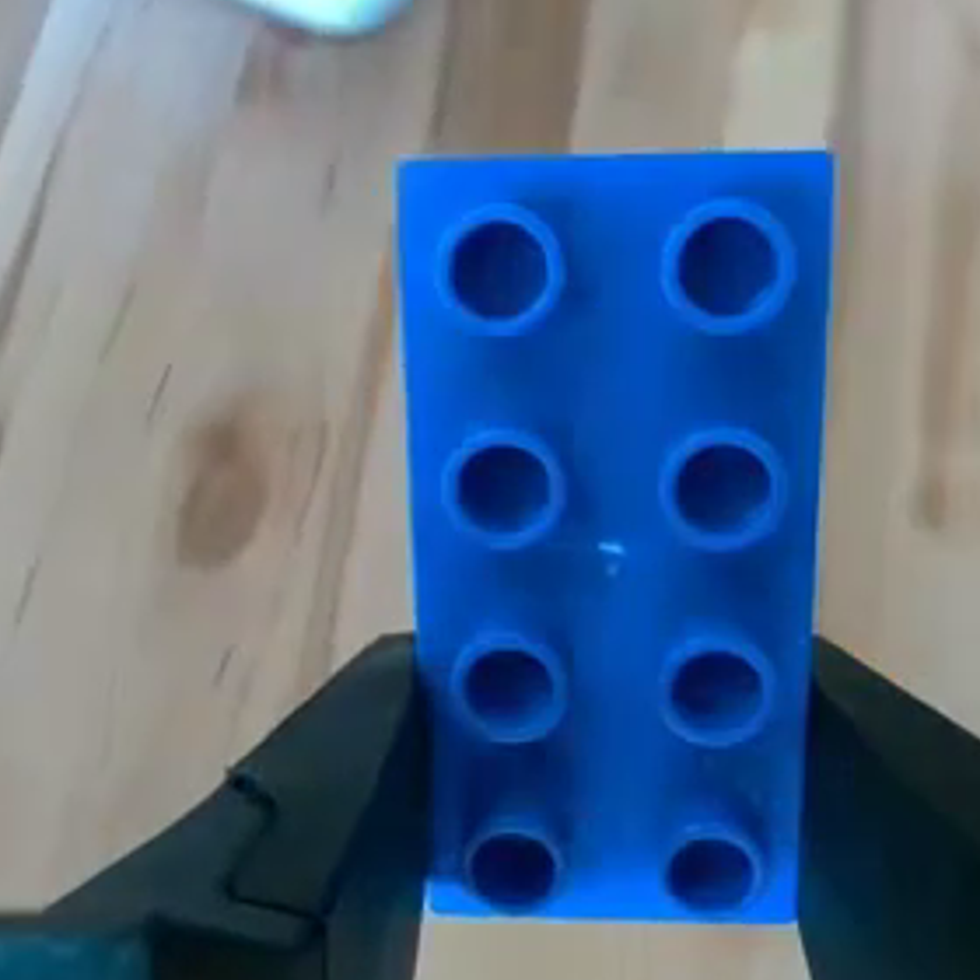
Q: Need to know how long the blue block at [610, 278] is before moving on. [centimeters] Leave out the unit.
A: 6.0
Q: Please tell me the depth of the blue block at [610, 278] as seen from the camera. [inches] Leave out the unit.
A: 3.3
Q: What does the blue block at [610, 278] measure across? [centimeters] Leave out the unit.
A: 3.1
